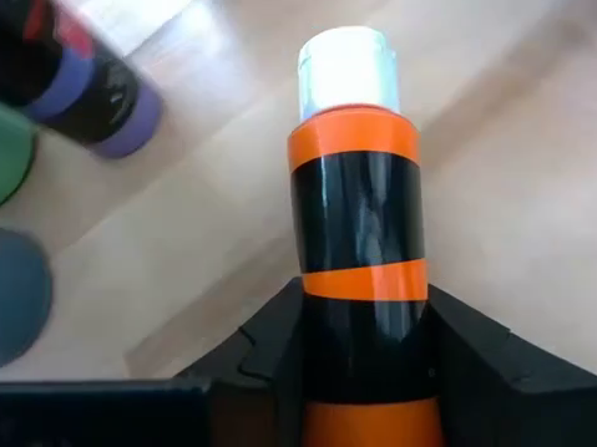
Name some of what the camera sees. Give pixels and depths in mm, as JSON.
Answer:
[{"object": "orange paint bottle", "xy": [359, 211], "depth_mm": 85}]

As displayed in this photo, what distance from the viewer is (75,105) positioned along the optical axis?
0.387 ft

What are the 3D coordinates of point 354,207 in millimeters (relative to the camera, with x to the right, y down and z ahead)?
(12, -3, 85)

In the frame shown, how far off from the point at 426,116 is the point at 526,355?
8.3cm

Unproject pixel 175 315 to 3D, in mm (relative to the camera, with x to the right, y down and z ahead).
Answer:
(-39, 30, 132)

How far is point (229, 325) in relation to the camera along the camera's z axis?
126 mm

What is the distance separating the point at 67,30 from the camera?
0.356ft

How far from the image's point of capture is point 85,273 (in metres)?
0.143

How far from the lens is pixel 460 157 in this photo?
120 mm

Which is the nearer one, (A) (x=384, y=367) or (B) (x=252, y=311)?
(A) (x=384, y=367)

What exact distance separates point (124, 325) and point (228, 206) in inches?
2.05

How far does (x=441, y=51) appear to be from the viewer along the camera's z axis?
0.423 ft

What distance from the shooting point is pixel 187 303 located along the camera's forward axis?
0.432ft

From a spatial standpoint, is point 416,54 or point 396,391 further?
point 416,54

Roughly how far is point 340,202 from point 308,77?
3.5 cm

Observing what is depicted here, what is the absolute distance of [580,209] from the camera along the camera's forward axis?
4.26 inches

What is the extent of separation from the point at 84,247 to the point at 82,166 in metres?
0.031

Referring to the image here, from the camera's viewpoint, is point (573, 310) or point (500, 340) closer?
point (500, 340)
